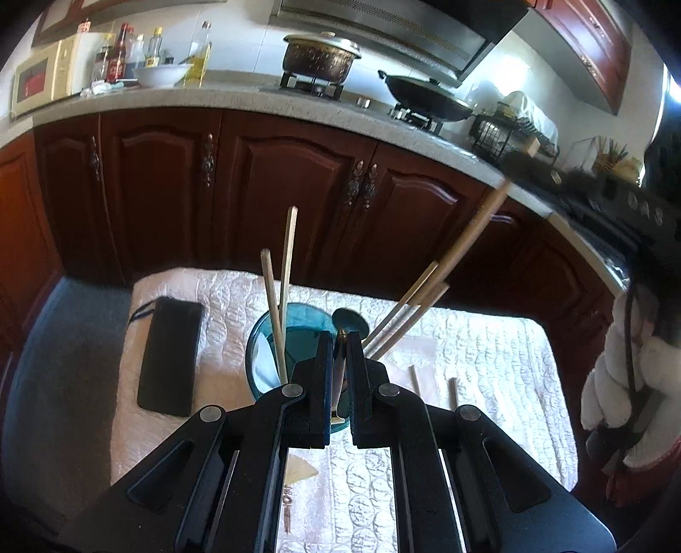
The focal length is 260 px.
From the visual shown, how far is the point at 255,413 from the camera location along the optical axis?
69 millimetres

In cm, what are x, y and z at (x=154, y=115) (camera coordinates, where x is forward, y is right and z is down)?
(44.6, -46.3, -41.5)

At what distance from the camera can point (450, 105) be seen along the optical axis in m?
0.662

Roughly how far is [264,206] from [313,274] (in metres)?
0.298

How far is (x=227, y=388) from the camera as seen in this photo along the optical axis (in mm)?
288

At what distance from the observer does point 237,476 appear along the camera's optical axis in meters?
0.046

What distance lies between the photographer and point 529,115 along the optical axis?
31.32 inches

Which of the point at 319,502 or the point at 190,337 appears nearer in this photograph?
the point at 319,502

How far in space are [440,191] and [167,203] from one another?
2.681 feet

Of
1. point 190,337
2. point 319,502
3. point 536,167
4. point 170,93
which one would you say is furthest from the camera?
point 170,93

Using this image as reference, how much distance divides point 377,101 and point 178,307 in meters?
1.133

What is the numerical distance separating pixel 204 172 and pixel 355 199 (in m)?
0.425

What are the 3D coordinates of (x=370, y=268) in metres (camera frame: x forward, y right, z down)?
(0.898, 0.114, -0.035)

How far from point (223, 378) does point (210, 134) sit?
1.852ft

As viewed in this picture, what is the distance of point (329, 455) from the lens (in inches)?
10.59

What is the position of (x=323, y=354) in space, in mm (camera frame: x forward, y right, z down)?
(102, -5, 30)

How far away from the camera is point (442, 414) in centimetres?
7.1

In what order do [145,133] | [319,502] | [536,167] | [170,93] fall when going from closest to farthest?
1. [536,167]
2. [319,502]
3. [170,93]
4. [145,133]

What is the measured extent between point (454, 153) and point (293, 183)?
45.6 cm

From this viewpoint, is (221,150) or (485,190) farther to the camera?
(485,190)

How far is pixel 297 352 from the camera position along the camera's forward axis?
0.868 ft

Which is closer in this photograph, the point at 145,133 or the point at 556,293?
the point at 145,133

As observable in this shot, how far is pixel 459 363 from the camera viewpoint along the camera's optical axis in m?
0.427
